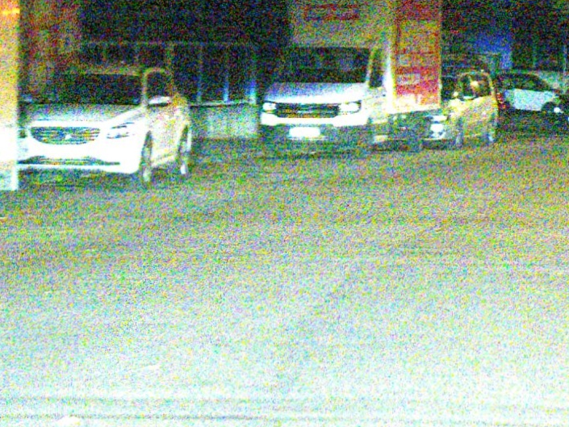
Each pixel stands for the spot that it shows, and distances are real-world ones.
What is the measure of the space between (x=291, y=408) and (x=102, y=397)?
936 mm

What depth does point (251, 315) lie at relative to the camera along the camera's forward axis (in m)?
18.2

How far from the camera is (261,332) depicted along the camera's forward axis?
55.5 feet

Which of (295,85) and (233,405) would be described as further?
(295,85)

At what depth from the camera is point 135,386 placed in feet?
45.6

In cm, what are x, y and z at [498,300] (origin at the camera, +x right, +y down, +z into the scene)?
(150, 61, 1949)

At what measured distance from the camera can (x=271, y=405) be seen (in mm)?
13139

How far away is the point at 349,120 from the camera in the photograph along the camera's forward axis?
167 feet

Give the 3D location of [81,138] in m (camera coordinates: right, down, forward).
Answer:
(-2.65, -0.98, 36.31)

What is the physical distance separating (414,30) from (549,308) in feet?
113

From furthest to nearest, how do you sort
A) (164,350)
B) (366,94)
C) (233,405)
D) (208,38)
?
1. (208,38)
2. (366,94)
3. (164,350)
4. (233,405)

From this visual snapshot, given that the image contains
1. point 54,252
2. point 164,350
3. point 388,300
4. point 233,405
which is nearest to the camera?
point 233,405

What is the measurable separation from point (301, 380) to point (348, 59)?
129 ft

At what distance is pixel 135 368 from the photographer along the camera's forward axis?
1477 centimetres

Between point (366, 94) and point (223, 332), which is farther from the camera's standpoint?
point (366, 94)

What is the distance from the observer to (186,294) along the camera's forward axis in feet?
65.0

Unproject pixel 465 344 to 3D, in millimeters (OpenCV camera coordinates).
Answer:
(1068, 765, 16354)

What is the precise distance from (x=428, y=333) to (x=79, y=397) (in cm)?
403

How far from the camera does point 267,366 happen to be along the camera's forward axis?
584 inches

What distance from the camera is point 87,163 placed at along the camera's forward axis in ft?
119

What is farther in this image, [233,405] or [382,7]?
[382,7]

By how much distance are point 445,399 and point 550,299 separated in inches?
259

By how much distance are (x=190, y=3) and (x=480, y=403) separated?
1829 inches
